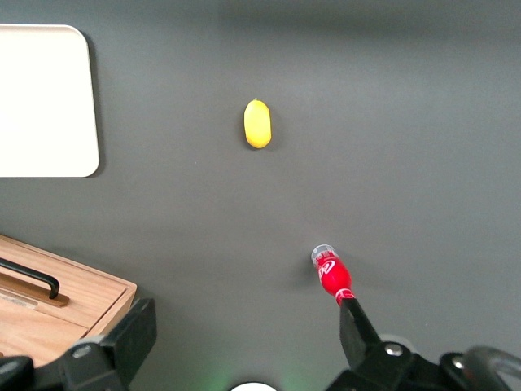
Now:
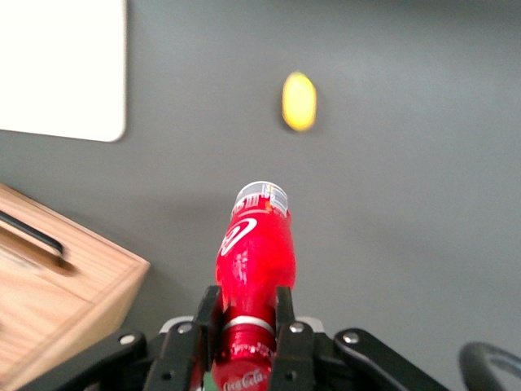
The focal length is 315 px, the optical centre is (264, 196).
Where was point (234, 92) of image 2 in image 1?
[197, 120]
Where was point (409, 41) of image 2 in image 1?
[345, 61]
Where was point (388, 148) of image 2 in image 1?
[340, 154]
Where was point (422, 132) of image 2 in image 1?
[367, 137]
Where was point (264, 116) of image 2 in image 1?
[228, 138]
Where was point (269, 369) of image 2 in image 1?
moved
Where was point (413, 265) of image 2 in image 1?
[376, 254]
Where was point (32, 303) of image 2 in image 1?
[33, 335]
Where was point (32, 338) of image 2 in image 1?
hidden
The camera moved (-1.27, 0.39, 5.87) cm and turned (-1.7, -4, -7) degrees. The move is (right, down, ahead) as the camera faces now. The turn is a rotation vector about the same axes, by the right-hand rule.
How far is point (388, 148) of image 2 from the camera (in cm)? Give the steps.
Match in image 1: (340, 154)
Lens distortion: small
Without the rotation = (340, 154) rotated by (1.7, 4, 7) degrees = (369, 155)
Disparity in x = 369 - 388 = -19 px
Pixels from centre = 369 - 264 = 105 px
Depth = (focal length * move right - pixels from centre * move ahead) / disparity = (315 * (-1.27) - 105 * 5.87) / (-19) = (-400.05 - 616.35) / (-19) = -1016.4 / (-19) = 53.5 cm
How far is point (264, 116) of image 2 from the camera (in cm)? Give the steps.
Match in image 1: (228, 138)
Lens distortion: small
Without the rotation = (228, 138) rotated by (1.7, 4, 7) degrees = (258, 126)
Disparity in y = 126 - 116 = 10 px
Pixels from centre = 126 - 196 = -70 px
Depth = (focal length * move down - pixels from centre * move ahead) / disparity = (315 * 0.39 - (-70) * 5.87) / 10 = (122.85 - (-410.9)) / 10 = 533.75 / 10 = 53.4 cm
